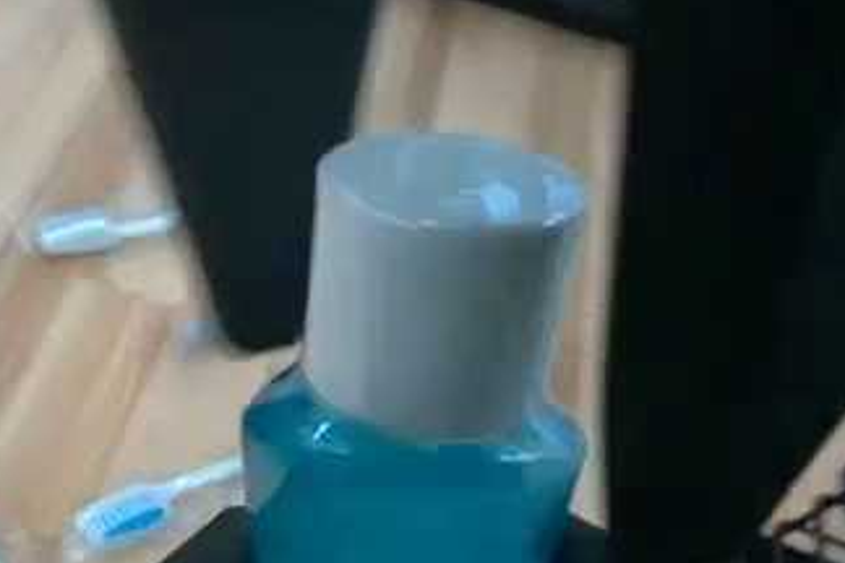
> If the fingers spread to 3.6 centimeters, is the white cap located at (449, 207) narrow enough for them?
Options: No | Yes
Yes
> As seen in the frame, should the blue mouthwash bottle be carried up or down to reach the white cap located at (449, 207)?
Options: down | up
up
